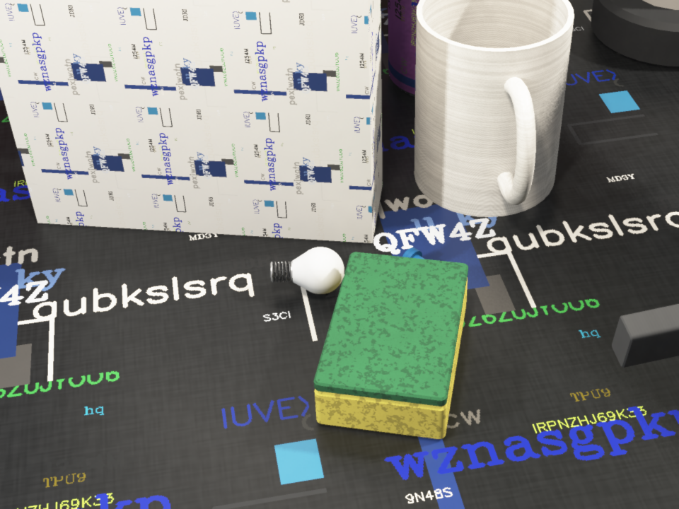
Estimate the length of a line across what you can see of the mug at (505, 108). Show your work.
Actual size ≈ 8.4 cm
Endpoints: (415, 107), (562, 109)
Size in the image = √((562 − 415)² + (109 − 107)²) = 147 px
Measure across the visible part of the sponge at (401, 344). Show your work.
Actual size ≈ 6.5 cm
Endpoints: (327, 334), (458, 352)
Size in the image = √((458 − 327)² + (352 − 334)²) = 132 px
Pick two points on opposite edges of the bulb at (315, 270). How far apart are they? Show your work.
Actual size ≈ 4.0 cm
Endpoints: (270, 270), (344, 270)
Size in the image = 344 − 270 = 74 px
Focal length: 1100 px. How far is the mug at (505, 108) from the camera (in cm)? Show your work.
Depth = focal length × actual size / size in the image = 1100 × 8.4 / 147 = 62.9 cm
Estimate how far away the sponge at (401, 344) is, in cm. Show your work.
Depth = focal length × actual size / size in the image = 1100 × 6.5 / 132 = 54.2 cm
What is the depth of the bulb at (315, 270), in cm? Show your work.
Depth = focal length × actual size / size in the image = 1100 × 4.0 / 74 = 59.5 cm
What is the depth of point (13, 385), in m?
0.564
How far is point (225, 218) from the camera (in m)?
0.641
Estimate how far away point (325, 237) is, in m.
0.640
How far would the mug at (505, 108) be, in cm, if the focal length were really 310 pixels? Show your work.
Depth = focal length × actual size / size in the image = 310 × 8.4 / 147 = 17.7 cm
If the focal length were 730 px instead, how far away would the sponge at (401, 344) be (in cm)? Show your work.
Depth = focal length × actual size / size in the image = 730 × 6.5 / 132 = 35.9 cm
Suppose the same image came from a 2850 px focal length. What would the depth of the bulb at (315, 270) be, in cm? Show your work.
Depth = focal length × actual size / size in the image = 2850 × 4.0 / 74 = 154.1 cm
